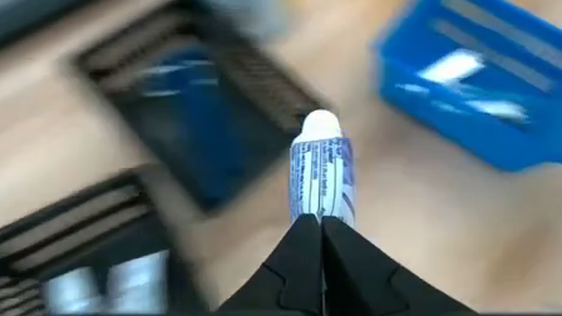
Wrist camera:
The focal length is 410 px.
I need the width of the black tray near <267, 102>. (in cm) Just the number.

14.4

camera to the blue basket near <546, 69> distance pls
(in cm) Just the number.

33.4

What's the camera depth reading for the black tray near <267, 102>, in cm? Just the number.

31.0

